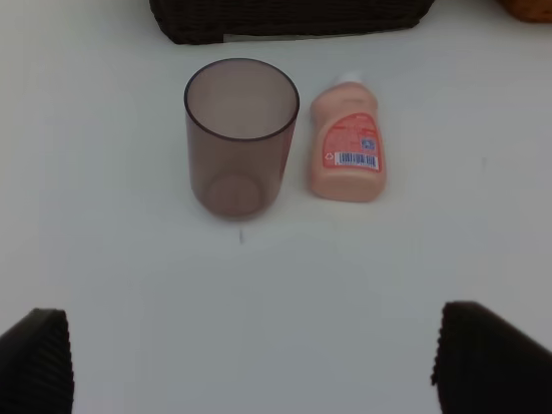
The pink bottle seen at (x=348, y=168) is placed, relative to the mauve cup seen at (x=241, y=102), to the right in this shot.
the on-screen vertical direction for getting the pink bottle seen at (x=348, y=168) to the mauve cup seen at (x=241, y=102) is up
